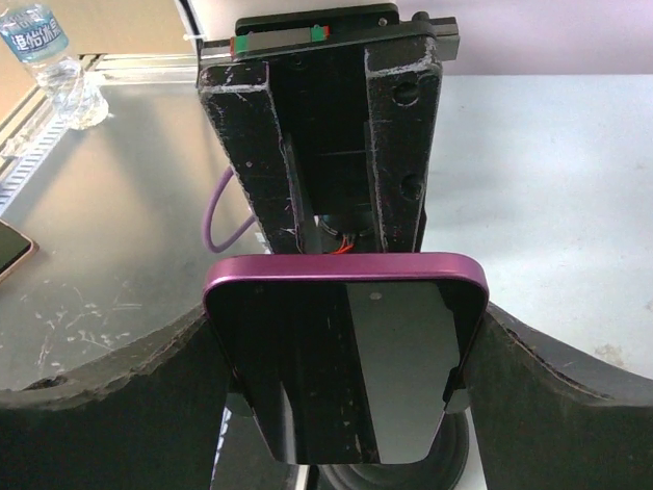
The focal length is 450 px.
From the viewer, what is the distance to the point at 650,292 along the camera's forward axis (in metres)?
0.371

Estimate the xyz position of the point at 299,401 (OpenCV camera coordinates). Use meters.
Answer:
(-0.008, 0.047, 0.136)

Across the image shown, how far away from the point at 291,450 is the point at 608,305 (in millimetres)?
331

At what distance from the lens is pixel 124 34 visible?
74.4 centimetres

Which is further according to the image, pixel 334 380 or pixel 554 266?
pixel 554 266

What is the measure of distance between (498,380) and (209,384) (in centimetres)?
7.3

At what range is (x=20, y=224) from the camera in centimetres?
52.7

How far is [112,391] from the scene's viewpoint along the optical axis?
0.241 ft

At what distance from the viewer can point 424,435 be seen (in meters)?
0.150

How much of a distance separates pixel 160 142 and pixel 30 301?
24.7 centimetres

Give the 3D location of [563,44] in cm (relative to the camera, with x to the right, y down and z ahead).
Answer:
(31.8, -27.0, 58.2)

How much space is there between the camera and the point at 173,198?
0.521m

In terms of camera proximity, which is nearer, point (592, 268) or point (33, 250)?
point (592, 268)

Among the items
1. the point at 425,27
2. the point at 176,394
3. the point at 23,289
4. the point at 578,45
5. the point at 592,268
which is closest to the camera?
the point at 176,394

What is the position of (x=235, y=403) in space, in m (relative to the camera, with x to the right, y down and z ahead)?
(-0.028, 0.049, 0.140)

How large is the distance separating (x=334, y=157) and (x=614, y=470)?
0.368 ft

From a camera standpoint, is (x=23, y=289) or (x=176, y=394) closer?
(x=176, y=394)

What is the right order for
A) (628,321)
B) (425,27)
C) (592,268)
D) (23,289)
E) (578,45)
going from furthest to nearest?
(578,45), (23,289), (592,268), (628,321), (425,27)

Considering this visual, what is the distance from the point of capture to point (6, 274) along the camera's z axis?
0.475 m

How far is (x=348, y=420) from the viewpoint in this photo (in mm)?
144

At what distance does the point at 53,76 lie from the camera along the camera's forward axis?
1.903 feet

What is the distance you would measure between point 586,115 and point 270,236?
51.0cm

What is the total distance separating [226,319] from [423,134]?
7.6 cm
